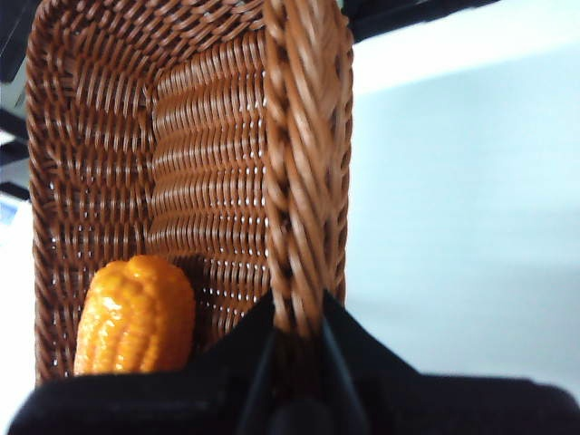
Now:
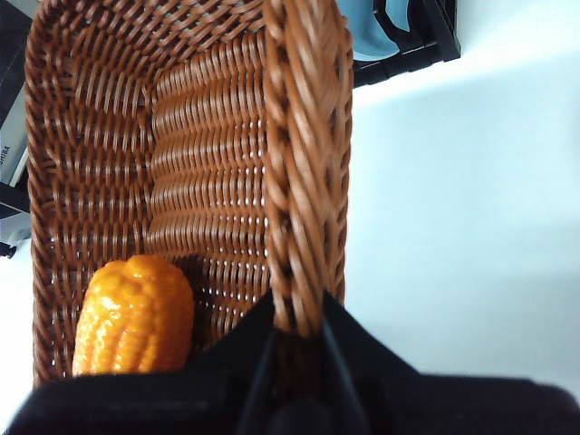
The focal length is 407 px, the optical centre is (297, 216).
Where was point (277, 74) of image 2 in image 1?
moved
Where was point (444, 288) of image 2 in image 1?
[497, 244]
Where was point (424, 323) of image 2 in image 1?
[472, 280]
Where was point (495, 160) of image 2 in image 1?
[565, 106]
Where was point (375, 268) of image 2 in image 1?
[418, 221]
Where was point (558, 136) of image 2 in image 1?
out of view
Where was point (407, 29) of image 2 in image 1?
out of view
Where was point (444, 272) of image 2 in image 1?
[498, 227]
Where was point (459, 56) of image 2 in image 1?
out of view
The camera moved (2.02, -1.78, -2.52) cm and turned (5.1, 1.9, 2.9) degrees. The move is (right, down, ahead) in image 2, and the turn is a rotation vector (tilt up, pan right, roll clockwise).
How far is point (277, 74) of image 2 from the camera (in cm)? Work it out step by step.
In image 1: it moved, so can't triangulate
Estimated depth ≈ 10.7 cm
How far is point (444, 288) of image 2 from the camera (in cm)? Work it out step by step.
In image 1: (497, 244)
Lens distortion: small
Without the rotation = (497, 244) rotated by (-5.1, -1.9, -2.9) degrees = (484, 270)
Shift in x = 484 - 444 = 40 px
Pixels from centre = 484 - 297 = 187 px
Depth = (focal length · move right - pixels from centre · move ahead) / shift = (407 · 2.02 - 187 · (-2.52)) / 40 = (822.14 - (-471.24)) / 40 = 1293.38 / 40 = 32.3 cm
